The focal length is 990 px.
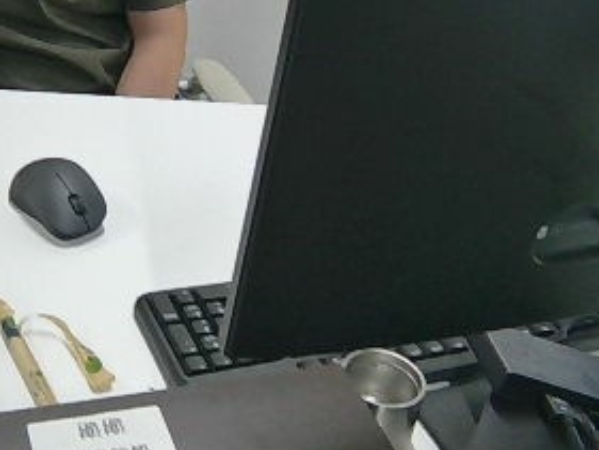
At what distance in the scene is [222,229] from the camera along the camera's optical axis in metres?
0.887

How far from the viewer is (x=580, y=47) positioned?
1.607 ft

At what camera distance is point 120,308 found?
0.771m

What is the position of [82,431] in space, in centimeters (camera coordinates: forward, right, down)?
(56.6, -12.6, 12.0)

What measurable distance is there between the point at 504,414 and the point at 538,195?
191 mm

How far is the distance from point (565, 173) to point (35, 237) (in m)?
0.470

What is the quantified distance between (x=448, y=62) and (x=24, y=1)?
2.870 feet

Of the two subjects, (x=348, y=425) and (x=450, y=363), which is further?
(x=450, y=363)

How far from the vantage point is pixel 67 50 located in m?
1.233

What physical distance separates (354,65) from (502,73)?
0.079 metres

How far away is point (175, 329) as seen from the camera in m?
0.732

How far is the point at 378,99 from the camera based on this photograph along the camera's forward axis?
46.2cm

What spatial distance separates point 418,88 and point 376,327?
15.4 centimetres

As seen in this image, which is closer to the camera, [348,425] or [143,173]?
[348,425]

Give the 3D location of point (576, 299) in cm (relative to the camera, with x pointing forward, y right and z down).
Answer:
(61.8, 16.7, 4.5)

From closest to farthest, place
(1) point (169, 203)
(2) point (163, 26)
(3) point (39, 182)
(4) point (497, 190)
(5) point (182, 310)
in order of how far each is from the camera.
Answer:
(4) point (497, 190) → (5) point (182, 310) → (3) point (39, 182) → (1) point (169, 203) → (2) point (163, 26)

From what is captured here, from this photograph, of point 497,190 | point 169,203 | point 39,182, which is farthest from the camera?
point 169,203

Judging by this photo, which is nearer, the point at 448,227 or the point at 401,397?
the point at 448,227

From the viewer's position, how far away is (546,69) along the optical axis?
0.490 m

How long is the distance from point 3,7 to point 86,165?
1.237ft

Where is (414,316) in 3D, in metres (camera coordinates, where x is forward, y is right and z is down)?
(0.567, 0.064, 0.052)

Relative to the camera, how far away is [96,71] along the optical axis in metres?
1.258

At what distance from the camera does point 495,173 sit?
1.708 ft
